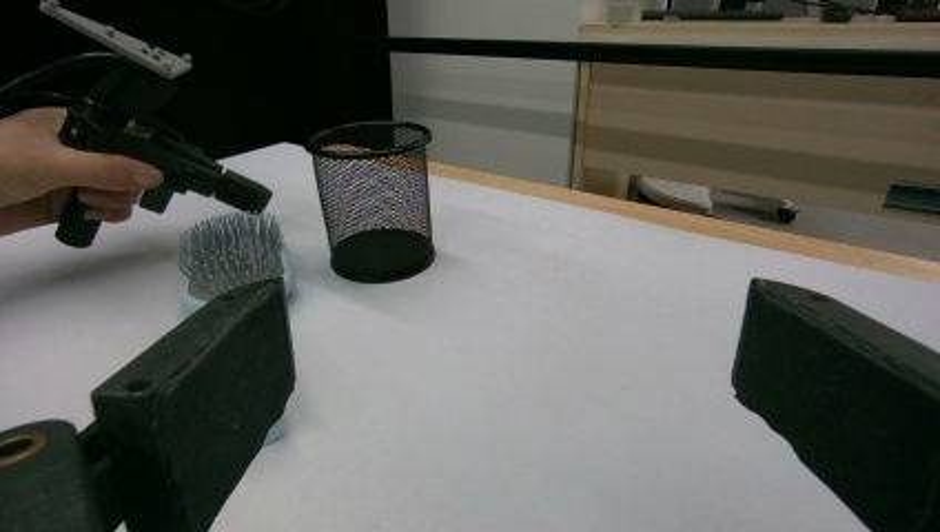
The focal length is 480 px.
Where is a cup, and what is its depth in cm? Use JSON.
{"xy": [371, 154], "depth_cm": 30.4}
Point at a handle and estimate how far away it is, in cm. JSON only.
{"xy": [76, 231], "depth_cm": 35.7}
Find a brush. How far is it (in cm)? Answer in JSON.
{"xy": [233, 249], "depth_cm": 33.3}
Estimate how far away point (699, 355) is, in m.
0.27
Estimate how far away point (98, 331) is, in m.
0.30
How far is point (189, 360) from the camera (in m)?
0.06
